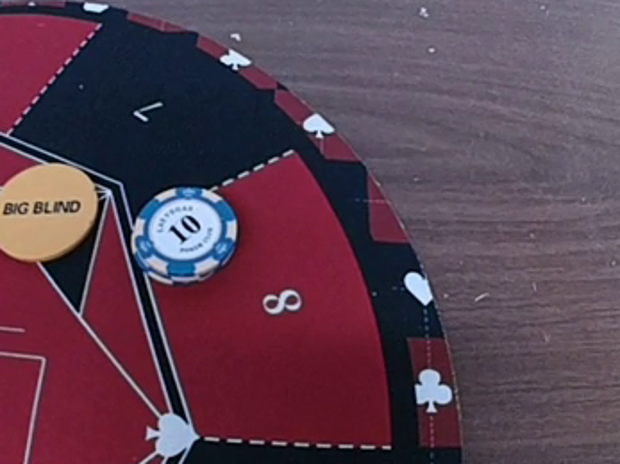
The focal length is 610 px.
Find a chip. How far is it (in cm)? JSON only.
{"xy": [184, 240], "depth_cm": 23.0}
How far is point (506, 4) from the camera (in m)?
0.342
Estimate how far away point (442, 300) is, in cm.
23.4
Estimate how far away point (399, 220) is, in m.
0.250
